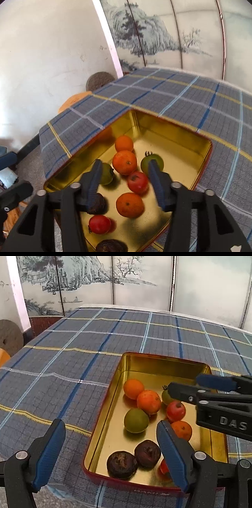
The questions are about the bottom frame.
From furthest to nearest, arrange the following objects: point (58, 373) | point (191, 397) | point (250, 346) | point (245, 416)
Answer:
point (250, 346)
point (58, 373)
point (191, 397)
point (245, 416)

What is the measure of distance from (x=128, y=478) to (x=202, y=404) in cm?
14.3

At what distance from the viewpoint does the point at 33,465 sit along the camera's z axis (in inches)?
2.49

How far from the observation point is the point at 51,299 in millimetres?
1301

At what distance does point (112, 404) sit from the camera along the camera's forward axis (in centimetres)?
28.6

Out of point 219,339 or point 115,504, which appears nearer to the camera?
point 115,504

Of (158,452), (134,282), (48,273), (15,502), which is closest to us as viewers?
(15,502)

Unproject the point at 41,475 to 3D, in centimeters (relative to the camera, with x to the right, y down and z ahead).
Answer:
(-3.9, 4.6, 6.3)

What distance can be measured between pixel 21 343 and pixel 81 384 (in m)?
1.56

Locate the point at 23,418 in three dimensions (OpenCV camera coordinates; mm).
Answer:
(-181, 67, 252)

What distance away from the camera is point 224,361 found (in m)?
0.40

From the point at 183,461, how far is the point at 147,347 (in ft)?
1.25

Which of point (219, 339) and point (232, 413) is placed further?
point (219, 339)

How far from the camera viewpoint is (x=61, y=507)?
589 mm

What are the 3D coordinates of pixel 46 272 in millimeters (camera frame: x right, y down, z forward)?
(-671, -964, 1111)

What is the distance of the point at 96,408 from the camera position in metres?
0.28

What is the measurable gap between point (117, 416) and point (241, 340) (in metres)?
0.56

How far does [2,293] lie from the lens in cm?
112.2

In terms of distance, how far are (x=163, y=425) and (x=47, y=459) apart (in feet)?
0.25

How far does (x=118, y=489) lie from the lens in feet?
0.60

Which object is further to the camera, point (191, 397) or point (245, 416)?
point (191, 397)

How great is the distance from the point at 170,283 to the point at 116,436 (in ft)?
3.14

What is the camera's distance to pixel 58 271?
1094mm
